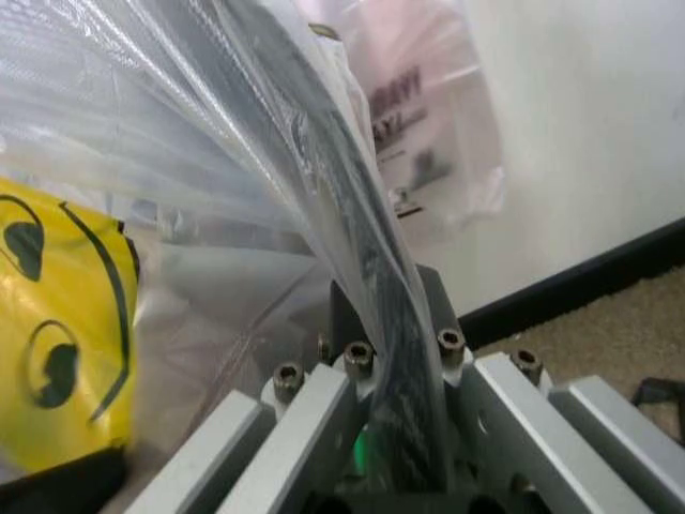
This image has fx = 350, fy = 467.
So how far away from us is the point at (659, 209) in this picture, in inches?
About 15.3 inches

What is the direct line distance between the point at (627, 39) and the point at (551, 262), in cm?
About 19.0 centimeters

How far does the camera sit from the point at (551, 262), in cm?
About 42.7 centimeters

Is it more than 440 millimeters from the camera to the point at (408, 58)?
No

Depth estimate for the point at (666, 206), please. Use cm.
About 38.5 centimeters

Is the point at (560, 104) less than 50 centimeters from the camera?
Yes

